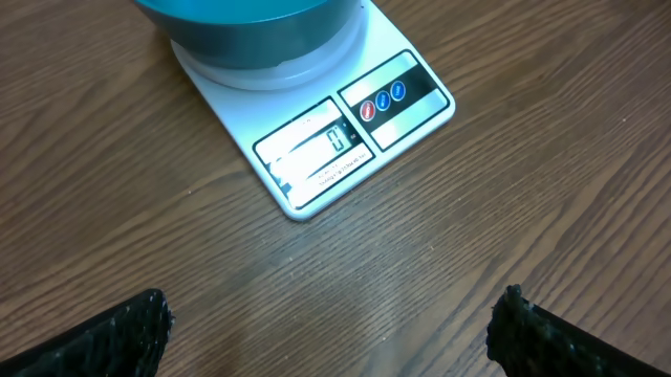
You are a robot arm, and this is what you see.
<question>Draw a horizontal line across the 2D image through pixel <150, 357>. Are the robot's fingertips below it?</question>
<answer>no</answer>
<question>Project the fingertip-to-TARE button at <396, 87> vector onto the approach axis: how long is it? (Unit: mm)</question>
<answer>190 millimetres</answer>
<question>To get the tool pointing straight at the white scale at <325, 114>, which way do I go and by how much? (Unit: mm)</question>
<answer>7 millimetres to the left / 13 millimetres up</answer>
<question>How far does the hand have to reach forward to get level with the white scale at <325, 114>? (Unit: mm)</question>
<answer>170 millimetres</answer>
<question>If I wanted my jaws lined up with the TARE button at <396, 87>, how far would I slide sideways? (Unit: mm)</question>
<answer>45 millimetres to the right</answer>
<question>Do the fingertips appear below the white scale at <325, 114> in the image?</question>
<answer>yes</answer>
